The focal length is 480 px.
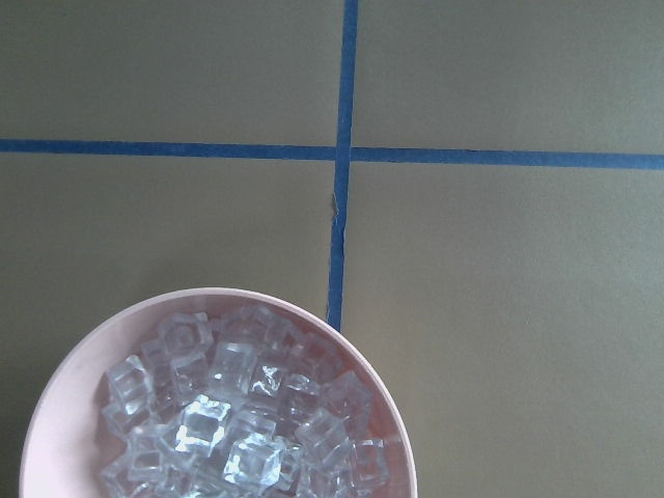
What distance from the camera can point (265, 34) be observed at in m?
0.353

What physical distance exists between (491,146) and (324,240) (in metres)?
0.133

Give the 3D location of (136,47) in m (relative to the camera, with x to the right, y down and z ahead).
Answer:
(-0.149, -0.151, 0.362)

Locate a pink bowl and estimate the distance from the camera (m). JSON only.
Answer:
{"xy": [224, 294], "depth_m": 0.245}

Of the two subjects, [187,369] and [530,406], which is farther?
[530,406]

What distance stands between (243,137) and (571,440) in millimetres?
308

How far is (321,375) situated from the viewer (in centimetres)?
28.4

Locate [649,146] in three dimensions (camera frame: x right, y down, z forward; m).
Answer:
(0.215, -0.068, 0.325)

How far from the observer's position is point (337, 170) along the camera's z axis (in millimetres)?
342

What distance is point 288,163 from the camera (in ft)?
1.135

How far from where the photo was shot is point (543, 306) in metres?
0.325

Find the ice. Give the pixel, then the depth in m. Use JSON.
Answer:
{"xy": [239, 414], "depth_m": 0.268}

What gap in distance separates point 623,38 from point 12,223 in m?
0.462

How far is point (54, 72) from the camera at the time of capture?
366mm

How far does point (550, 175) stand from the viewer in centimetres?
33.0

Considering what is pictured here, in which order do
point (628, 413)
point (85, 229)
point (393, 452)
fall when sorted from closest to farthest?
point (393, 452) < point (628, 413) < point (85, 229)

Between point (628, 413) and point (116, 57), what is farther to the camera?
point (116, 57)

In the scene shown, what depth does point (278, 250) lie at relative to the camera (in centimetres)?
34.2

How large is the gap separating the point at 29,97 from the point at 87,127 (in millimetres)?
54
